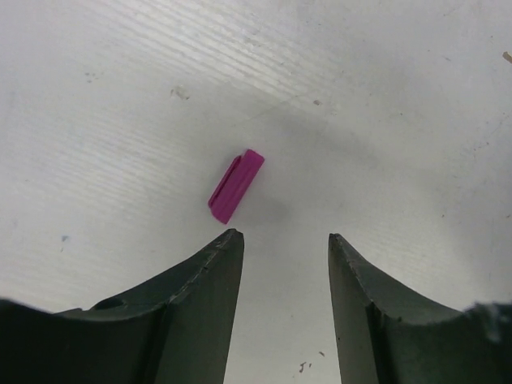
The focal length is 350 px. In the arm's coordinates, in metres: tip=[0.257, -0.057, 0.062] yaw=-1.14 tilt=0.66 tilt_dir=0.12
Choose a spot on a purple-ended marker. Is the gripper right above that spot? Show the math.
Purple-ended marker: at (246, 164)
Spot straight below the gripper: (265, 204)
Gap right in the picture ≈ -0.011 m
Gap up in the picture ≈ 0.024 m
Picture right, in the arm's axes = (cos(yaw), sin(yaw)) = (cos(-1.14), sin(-1.14)) = (0.418, -0.909)
Picture up, in the arm's axes = (-sin(yaw), cos(yaw)) = (0.909, 0.418)
Move = gap right × picture right + gap up × picture up = -0.011 × (0.418, -0.909) + 0.024 × (0.909, 0.418) = (0.017, 0.020) m
New position = tip + move = (0.257, -0.057) + (0.017, 0.020) = (0.274, -0.037) m
Distance to move = √(0.017² + 0.020²) = 0.026 m
Lined up (within 0.02 m)? 0.026 ≥ 0.02, so no
